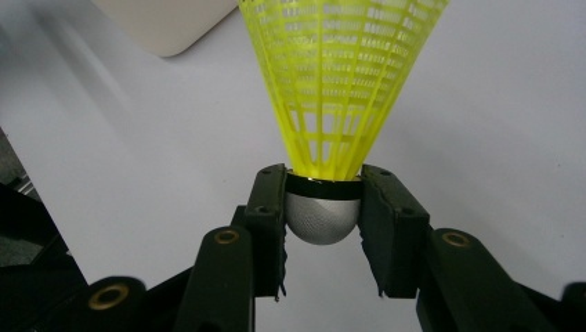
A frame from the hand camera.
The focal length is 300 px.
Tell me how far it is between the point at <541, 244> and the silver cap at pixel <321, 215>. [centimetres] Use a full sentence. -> The 3D distance between the point at <541, 244> and the silver cap at pixel <321, 215> comes to 17.2 cm.
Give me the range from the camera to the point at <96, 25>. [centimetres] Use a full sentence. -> Measured from the camera, the point at <96, 25> is 33.2 cm away.
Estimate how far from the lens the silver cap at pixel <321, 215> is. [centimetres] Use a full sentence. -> In camera coordinates, the silver cap at pixel <321, 215> has a depth of 8.4 cm.
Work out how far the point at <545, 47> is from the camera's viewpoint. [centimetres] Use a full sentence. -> The point at <545, 47> has a depth from the camera of 21.9 cm.
